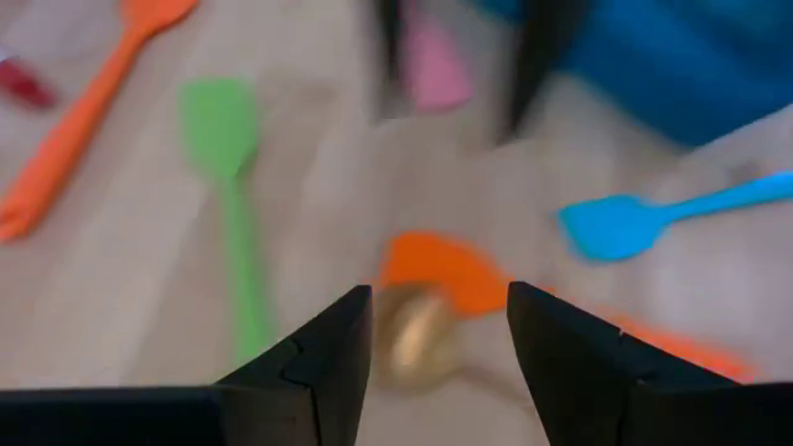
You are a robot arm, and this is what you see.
Imagine arms parked at each side of the frame. Which arm, right or left, would need to stretch more to reach the green utensil located at [216, 100]?
Right
If the photo were rotated 180 degrees, would the orange spatula located at [17, 203] be to the right or left of the green utensil located at [216, 100]?
Right
Which edge of the image, right or left, is the gripper closer to than the orange spatula located at [17, 203] is?
Right
